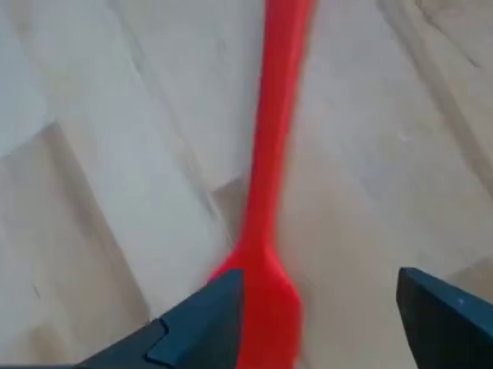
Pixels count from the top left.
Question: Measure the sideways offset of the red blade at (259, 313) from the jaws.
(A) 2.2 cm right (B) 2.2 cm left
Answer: B

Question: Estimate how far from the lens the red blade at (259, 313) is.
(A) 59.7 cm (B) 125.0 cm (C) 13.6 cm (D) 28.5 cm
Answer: C

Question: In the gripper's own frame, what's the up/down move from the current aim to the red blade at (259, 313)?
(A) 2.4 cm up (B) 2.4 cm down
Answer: B

